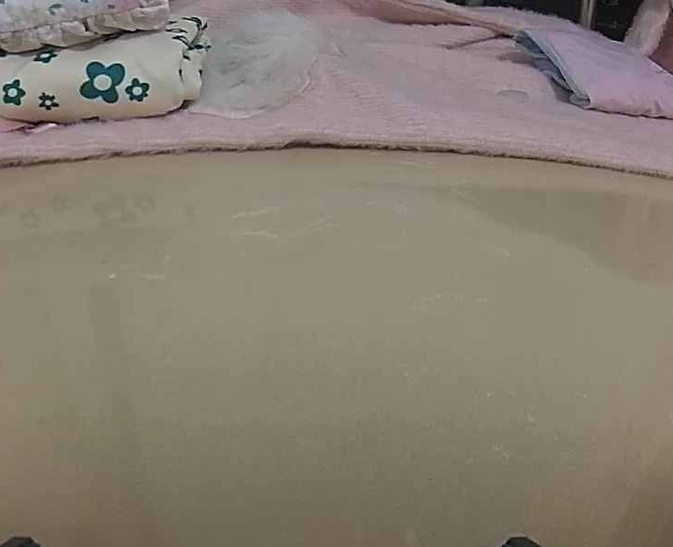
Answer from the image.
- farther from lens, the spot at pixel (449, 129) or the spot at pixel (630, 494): spot at pixel (449, 129)
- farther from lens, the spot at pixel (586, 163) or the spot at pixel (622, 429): spot at pixel (586, 163)
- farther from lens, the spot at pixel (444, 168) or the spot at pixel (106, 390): spot at pixel (444, 168)
